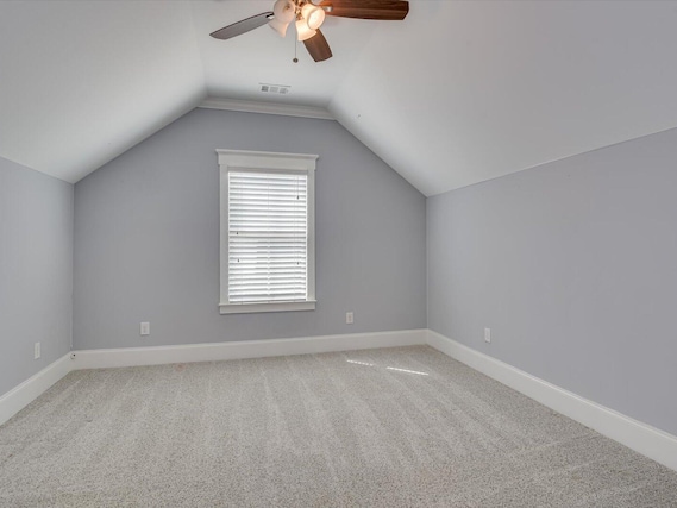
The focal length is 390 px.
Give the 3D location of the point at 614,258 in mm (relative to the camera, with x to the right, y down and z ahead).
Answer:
(1730, 30, 2400)

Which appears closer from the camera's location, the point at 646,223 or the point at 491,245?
the point at 646,223

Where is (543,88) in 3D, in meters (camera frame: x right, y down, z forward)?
(1.26, -1.02, 2.38)

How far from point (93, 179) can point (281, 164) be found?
6.06 feet

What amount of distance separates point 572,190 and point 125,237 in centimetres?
401

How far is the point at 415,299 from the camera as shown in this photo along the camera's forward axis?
4766 mm

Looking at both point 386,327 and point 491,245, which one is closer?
point 491,245

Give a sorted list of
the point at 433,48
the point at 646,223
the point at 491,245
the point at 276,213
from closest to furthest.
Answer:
the point at 646,223, the point at 433,48, the point at 491,245, the point at 276,213

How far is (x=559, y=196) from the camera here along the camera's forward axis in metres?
2.82

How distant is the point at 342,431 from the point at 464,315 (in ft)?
6.59

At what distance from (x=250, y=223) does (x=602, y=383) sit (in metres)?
3.45

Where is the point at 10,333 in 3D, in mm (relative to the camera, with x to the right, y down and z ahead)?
(-2308, 561, 2853)

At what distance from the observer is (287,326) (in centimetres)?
441

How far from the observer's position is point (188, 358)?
414 cm

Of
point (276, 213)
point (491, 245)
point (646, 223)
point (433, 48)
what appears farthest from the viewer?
point (276, 213)

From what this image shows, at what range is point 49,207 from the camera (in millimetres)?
3448

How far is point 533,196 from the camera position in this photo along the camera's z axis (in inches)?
121

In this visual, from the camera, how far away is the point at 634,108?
2093 millimetres

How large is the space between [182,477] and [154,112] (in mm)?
2980

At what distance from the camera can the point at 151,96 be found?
3290 millimetres

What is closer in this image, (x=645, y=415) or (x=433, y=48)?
(x=645, y=415)

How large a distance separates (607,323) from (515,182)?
4.44 ft

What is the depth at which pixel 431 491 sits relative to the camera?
191cm
